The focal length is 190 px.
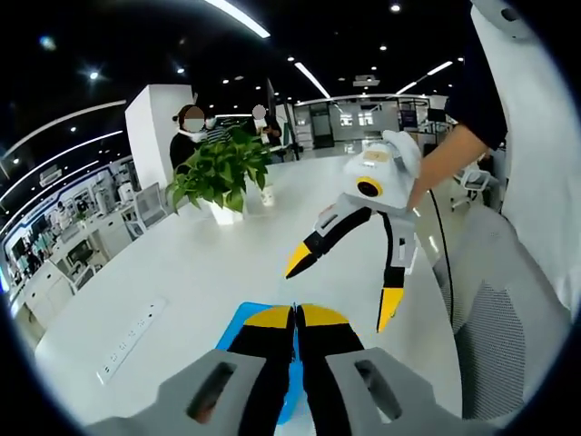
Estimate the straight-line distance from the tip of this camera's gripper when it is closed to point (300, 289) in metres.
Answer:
0.251

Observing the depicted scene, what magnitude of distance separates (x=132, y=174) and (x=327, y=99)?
6051mm

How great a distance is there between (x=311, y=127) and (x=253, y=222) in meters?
5.635

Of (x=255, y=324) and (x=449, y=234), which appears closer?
(x=255, y=324)

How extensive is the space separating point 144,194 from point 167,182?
2.510 ft

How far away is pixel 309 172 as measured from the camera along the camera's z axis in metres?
1.236

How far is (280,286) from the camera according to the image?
0.370m

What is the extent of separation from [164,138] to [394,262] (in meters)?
3.423

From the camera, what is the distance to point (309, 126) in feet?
17.959

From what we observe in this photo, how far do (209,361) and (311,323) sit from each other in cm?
5.3

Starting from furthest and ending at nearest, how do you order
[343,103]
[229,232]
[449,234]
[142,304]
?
[343,103], [449,234], [229,232], [142,304]

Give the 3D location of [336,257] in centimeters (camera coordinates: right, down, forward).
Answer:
(9.5, 8.8, 42.1)

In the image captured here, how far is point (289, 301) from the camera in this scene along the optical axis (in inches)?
13.03

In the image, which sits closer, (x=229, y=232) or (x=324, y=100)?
(x=229, y=232)

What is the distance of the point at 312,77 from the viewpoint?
155.51 inches

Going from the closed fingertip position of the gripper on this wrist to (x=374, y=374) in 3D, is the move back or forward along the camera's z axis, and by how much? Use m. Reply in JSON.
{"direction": "back", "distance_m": 0.072}

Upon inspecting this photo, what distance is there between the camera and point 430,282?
0.283 metres

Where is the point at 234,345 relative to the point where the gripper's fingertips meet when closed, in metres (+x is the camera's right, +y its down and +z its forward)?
(-0.028, -0.008, -0.053)

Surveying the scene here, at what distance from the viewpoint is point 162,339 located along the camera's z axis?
25.3 cm

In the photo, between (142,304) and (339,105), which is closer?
(142,304)

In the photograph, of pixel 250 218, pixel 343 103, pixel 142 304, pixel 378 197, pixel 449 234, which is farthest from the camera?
pixel 343 103

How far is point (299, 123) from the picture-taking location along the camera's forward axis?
5.526 meters

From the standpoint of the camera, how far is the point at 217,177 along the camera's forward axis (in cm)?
56.5

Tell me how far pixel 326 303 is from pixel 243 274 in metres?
0.206

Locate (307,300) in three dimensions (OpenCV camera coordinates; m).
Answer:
(0.024, 0.148, 0.326)

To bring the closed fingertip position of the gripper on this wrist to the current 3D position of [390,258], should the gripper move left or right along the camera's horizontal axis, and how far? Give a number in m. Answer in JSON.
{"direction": "right", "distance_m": 0.099}

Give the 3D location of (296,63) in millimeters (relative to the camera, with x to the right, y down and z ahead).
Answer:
(43, -3253, 3035)
